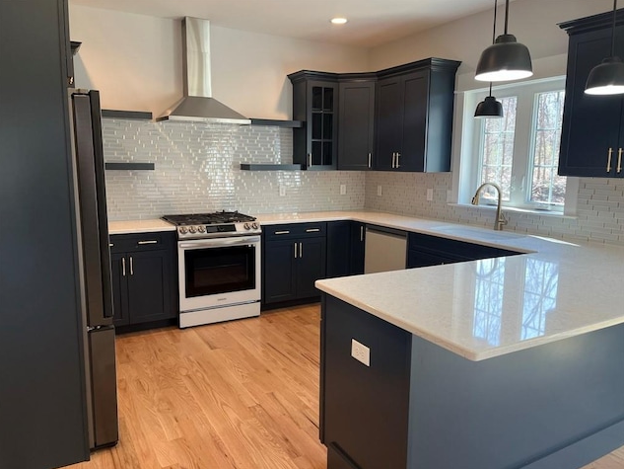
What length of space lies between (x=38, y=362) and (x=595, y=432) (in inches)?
103

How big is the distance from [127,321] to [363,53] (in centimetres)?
382

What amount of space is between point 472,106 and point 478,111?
90 cm

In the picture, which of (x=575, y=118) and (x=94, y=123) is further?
(x=575, y=118)

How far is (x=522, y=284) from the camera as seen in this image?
84.7 inches

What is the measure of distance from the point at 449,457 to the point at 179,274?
2.80 meters

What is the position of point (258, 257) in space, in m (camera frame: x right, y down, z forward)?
(-0.49, 0.21, 4.36)

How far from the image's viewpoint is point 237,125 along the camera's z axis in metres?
4.74

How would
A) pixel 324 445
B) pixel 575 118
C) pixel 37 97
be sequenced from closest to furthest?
pixel 37 97 → pixel 324 445 → pixel 575 118

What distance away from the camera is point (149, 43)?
4310 mm

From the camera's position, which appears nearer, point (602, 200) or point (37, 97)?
point (37, 97)

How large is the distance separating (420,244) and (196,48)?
270 cm

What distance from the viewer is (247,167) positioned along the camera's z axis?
468cm

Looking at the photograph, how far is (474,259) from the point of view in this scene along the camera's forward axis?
3.54m

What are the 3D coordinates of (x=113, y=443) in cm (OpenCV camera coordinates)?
(-102, 108, 243)

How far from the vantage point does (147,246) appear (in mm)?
3912

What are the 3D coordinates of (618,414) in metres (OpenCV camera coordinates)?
(1.56, 0.91, 2.41)

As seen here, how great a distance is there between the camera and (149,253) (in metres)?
3.93

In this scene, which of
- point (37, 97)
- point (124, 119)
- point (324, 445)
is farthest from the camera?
point (124, 119)

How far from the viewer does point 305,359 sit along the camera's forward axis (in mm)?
3511

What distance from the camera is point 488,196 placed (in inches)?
170

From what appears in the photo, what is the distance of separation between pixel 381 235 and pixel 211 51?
2.41 metres

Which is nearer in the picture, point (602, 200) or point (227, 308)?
point (602, 200)
